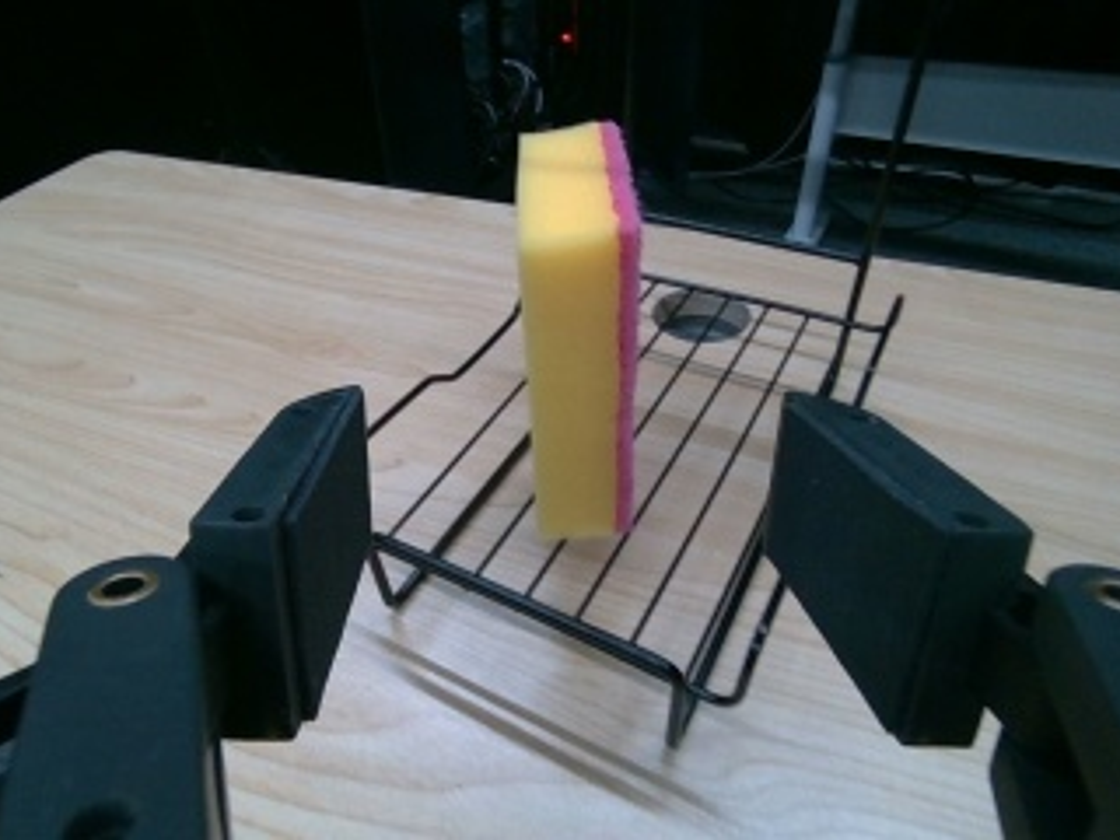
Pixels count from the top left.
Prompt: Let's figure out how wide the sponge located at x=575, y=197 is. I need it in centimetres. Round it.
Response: About 3cm

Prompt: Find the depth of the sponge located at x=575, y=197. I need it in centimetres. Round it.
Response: About 19cm

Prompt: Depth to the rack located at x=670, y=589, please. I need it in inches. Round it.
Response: About 11in

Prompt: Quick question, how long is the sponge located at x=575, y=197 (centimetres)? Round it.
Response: About 12cm

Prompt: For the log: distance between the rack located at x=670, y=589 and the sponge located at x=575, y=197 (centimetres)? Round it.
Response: About 15cm

